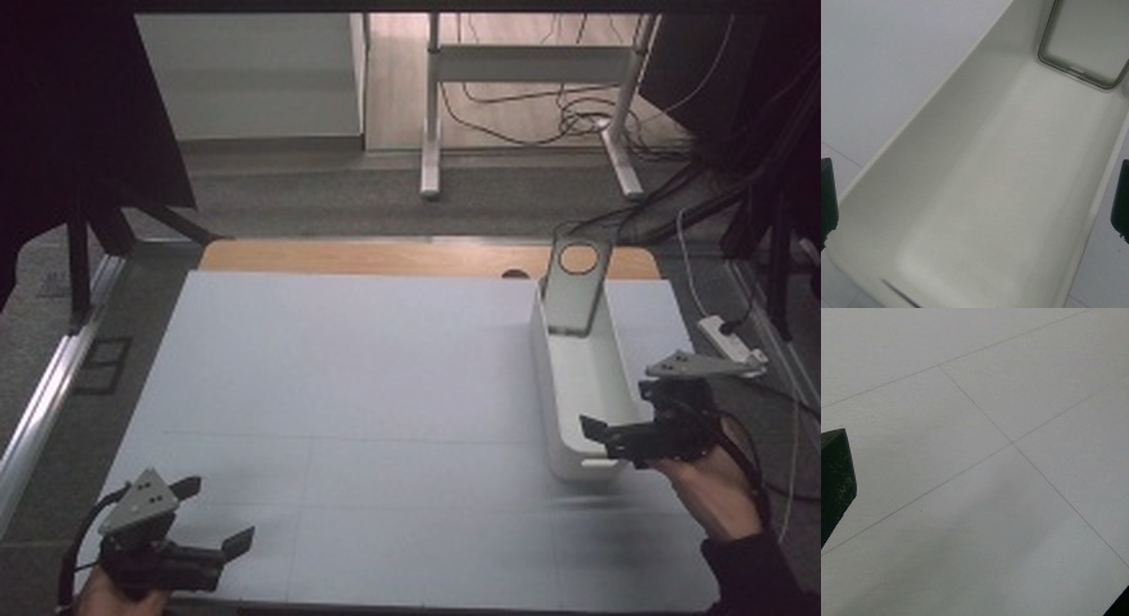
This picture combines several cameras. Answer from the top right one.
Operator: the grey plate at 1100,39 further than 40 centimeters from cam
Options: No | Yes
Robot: No
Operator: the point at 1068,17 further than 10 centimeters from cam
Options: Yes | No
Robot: Yes
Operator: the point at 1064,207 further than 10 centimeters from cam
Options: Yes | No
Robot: Yes
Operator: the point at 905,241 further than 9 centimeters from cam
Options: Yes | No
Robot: Yes
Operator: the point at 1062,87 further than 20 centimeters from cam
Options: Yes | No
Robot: Yes
